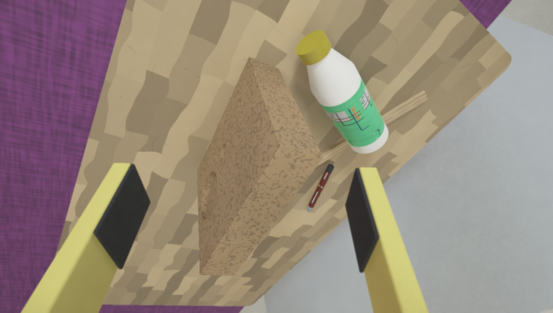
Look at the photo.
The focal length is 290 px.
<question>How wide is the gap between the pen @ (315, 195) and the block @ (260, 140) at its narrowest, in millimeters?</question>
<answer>134</answer>
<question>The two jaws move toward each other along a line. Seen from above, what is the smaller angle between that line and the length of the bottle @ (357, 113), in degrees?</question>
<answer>54</answer>
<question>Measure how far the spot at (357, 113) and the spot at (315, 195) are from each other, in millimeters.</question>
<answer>181</answer>
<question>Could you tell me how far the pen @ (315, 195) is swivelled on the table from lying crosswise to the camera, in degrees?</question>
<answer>75</answer>
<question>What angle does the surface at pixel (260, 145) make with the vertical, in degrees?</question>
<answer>0</answer>
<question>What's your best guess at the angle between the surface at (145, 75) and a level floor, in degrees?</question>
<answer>0</answer>
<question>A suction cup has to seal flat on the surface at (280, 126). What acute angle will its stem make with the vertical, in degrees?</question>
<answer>90</answer>
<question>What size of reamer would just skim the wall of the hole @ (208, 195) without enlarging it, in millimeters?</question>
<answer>51</answer>
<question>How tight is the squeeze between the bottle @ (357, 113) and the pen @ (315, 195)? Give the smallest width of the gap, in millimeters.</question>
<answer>51</answer>
